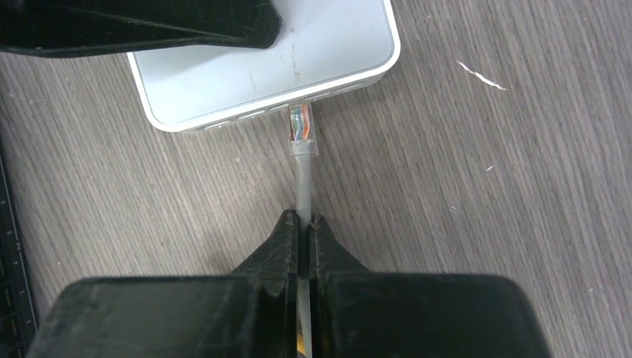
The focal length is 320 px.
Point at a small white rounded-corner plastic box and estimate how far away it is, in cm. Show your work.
Position in the image: (209, 86)
Edge pixels: (139, 93), (394, 22)
Size in pixels = √((394 − 139)² + (93 − 22)²) = 265 px
Physical size ≈ 10.1 cm
Distance = focal length × physical size / size in pixels = 320 × 10.1 / 265 = 12.2 cm
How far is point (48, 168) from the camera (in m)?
0.151
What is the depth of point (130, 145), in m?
0.150
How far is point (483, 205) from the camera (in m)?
0.151
